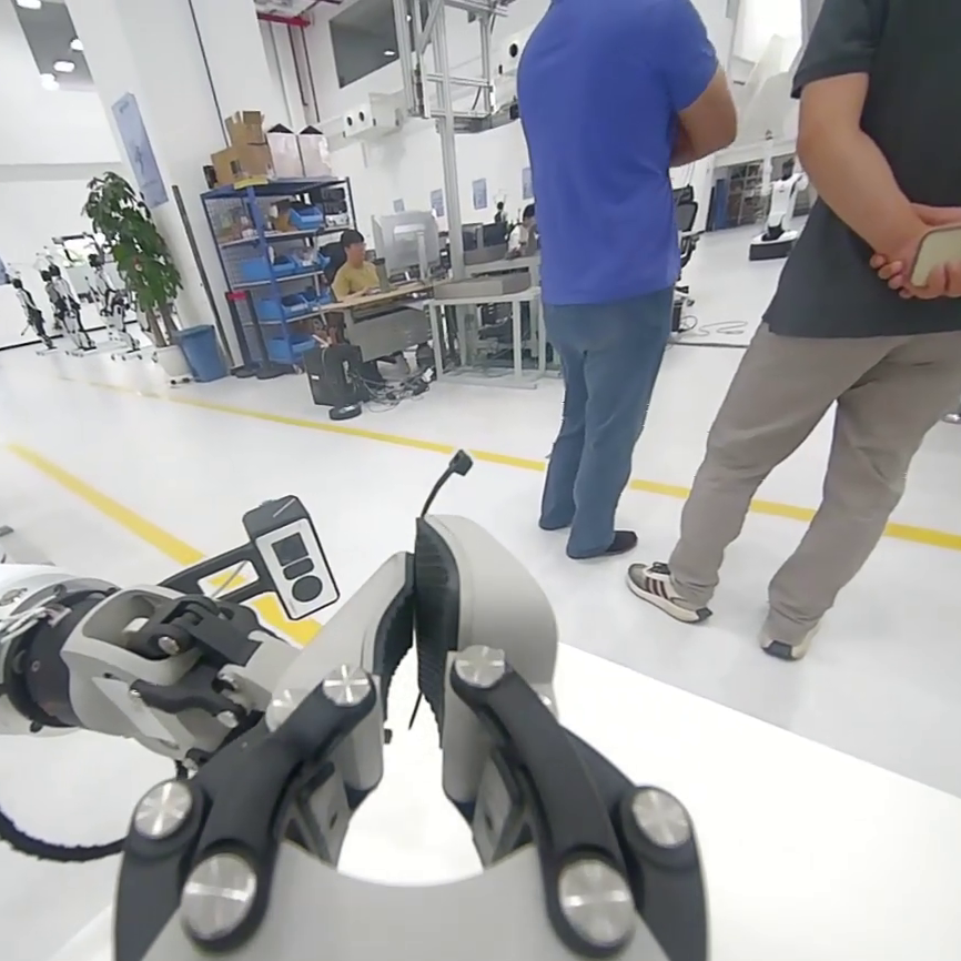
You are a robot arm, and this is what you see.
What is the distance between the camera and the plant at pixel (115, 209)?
450.1 cm
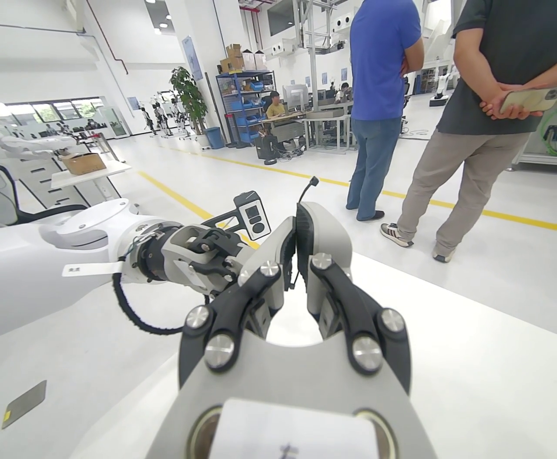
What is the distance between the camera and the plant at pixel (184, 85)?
454.6 cm
